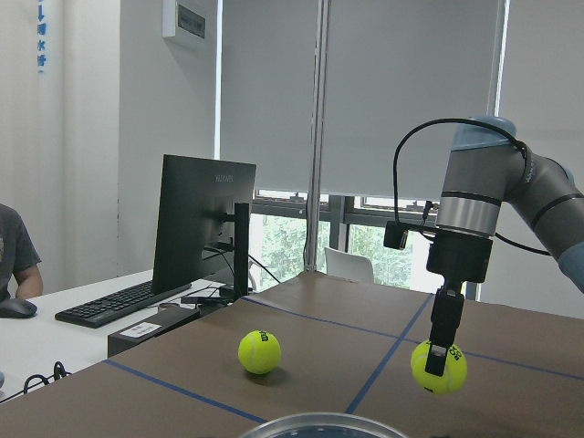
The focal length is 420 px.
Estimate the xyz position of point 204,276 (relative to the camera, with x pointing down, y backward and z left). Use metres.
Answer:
(0.150, -1.152, 0.237)

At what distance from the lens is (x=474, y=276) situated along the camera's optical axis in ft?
1.691

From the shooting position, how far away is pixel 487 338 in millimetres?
889

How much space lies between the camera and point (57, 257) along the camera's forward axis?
239.8 centimetres

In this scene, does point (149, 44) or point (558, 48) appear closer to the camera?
point (558, 48)

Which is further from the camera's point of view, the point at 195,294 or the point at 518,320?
the point at 195,294

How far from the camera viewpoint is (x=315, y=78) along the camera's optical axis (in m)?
1.337

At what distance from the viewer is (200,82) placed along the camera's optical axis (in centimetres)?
271.7

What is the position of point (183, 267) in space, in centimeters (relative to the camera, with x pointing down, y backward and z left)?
(11.6, -104.4, 26.7)

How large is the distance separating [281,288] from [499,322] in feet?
1.794

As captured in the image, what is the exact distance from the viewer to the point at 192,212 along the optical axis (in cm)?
103.7

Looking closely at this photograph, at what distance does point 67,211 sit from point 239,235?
163.6 cm

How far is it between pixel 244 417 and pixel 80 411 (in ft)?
0.702

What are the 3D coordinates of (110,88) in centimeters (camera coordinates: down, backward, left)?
(-67.2, -215.7, 92.4)

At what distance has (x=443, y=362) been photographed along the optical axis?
497mm

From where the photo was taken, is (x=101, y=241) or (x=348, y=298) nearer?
(x=348, y=298)

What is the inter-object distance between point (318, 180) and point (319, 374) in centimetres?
75.7

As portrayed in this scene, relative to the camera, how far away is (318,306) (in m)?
1.041

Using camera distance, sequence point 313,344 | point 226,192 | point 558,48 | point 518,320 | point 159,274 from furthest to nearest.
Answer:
point 558,48 > point 226,192 > point 518,320 > point 159,274 > point 313,344

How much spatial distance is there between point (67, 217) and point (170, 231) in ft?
5.637

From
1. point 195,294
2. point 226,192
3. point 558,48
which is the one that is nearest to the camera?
point 226,192

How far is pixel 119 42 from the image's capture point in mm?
2112

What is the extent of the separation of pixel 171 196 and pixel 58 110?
1745mm
